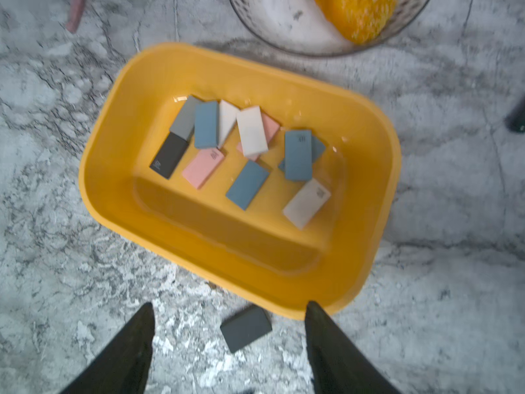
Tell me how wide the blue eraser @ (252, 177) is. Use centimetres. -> 2.5 cm
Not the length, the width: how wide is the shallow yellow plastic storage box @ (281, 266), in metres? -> 0.166 m
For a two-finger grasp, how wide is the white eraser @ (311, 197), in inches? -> 1.0 in
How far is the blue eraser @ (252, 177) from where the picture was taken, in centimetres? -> 22.5 cm
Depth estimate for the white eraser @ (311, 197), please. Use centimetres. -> 21.4 cm
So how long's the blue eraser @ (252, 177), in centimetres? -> 4.4 cm
